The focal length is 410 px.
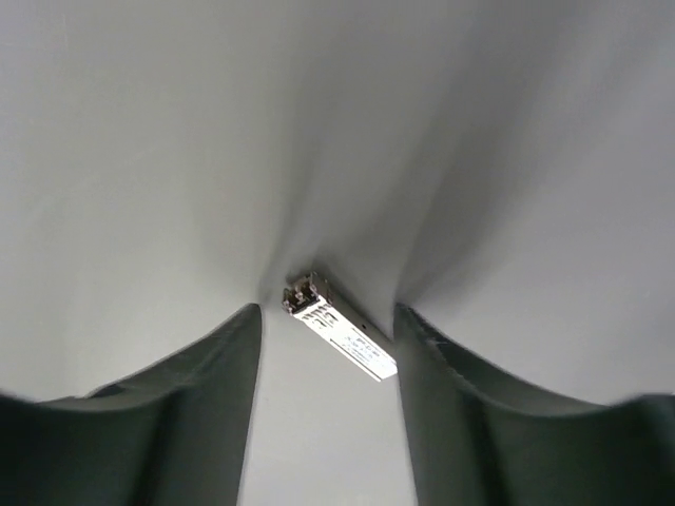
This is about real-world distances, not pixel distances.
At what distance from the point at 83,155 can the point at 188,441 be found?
9.5 cm

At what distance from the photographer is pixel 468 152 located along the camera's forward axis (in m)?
0.116

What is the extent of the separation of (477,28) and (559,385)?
150 mm

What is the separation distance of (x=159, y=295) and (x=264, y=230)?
0.053 metres

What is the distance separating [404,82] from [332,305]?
7.3cm

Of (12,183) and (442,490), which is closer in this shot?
(442,490)

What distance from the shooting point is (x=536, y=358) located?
0.550 feet

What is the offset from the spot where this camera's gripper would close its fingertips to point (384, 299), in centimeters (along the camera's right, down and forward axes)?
(2.1, -0.4, 0.2)

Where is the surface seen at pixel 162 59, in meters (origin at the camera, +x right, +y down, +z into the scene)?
(-0.045, -0.050, 0.105)

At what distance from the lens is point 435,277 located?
0.144 metres

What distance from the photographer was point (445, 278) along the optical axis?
144mm

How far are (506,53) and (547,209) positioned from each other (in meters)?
0.049

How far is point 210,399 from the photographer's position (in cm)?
8.2

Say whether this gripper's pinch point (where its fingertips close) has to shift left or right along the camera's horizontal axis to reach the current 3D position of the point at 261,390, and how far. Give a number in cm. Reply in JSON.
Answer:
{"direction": "left", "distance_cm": 3.1}

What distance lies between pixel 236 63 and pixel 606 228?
0.120m

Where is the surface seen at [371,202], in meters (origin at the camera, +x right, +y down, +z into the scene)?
(0.011, -0.016, 0.127)

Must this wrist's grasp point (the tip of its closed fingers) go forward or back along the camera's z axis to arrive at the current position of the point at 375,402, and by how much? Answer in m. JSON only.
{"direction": "forward", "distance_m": 0.042}

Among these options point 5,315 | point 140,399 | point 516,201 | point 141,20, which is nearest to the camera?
point 140,399

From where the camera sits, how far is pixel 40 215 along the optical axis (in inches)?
5.35

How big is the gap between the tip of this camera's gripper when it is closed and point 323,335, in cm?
0.9

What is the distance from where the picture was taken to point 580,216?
0.416ft

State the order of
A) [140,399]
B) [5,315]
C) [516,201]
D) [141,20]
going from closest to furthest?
1. [140,399]
2. [141,20]
3. [516,201]
4. [5,315]

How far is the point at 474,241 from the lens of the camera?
13.5 centimetres

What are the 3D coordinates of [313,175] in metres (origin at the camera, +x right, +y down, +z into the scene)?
(-0.007, -0.024, 0.123)

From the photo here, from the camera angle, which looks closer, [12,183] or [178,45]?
[178,45]

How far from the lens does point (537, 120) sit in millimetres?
110

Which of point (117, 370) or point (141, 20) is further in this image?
point (117, 370)
